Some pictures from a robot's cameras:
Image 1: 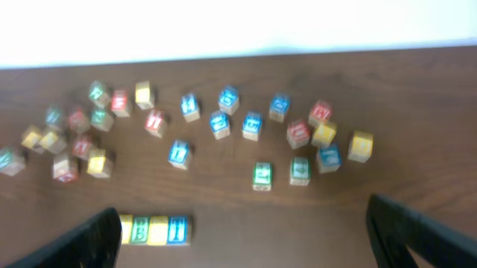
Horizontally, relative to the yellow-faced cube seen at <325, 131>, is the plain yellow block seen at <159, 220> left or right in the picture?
left
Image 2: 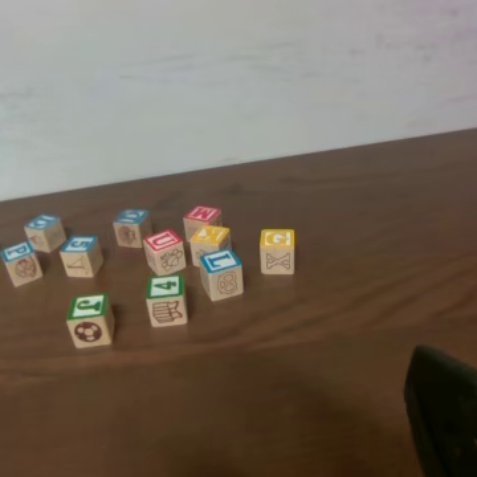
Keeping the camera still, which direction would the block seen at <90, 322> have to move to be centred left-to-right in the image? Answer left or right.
right
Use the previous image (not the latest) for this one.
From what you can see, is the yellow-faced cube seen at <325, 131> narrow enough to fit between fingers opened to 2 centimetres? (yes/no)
no
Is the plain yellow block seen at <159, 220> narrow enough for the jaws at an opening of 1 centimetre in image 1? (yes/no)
no
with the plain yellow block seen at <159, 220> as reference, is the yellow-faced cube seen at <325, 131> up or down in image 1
up
